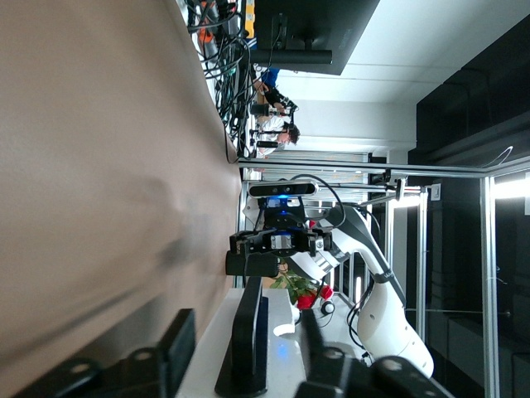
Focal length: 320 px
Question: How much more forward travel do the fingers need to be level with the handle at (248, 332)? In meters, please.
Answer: 0.023 meters

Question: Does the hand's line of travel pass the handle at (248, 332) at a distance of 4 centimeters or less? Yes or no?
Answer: Yes

